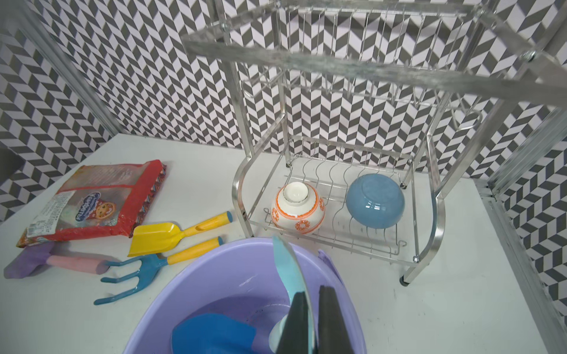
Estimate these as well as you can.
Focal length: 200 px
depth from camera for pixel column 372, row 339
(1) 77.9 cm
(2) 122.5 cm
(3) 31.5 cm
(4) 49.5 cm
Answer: 3
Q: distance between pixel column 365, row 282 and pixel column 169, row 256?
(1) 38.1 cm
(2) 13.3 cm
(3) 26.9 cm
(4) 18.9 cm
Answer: 1
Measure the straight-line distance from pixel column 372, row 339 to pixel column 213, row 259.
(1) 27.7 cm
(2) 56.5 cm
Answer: 1
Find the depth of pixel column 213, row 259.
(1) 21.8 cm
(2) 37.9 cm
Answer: 1
